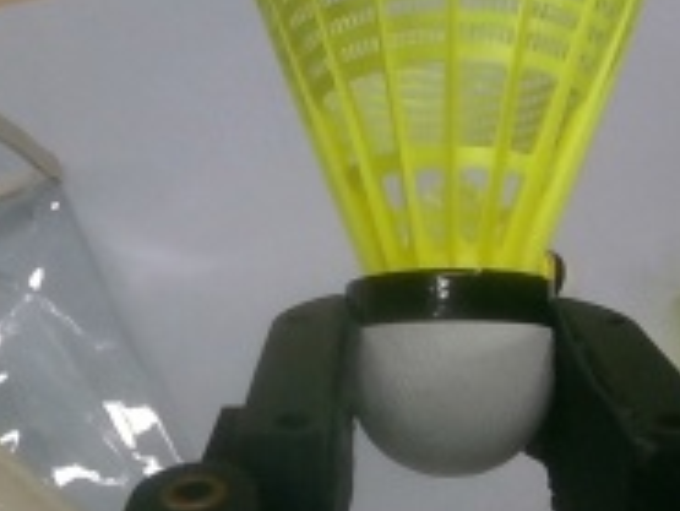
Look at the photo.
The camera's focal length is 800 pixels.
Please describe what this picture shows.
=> The picture shows a yellow shuttlecock with a black band and a white rounded base held between dark gripper jaws, with shiny clear plastic at the left.
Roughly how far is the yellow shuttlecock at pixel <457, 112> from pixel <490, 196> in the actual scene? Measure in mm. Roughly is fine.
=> 10
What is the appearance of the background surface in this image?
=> A plain, pale grey surface
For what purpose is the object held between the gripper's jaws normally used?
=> It is normally struck back and forth with rackets in the game of badminton.
